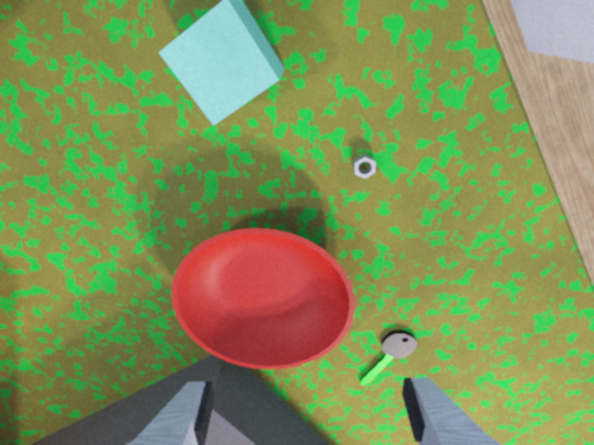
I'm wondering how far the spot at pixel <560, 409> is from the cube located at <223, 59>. about 0.317 metres
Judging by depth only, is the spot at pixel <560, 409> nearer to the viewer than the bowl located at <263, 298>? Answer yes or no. no
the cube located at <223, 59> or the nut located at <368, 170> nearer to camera the cube
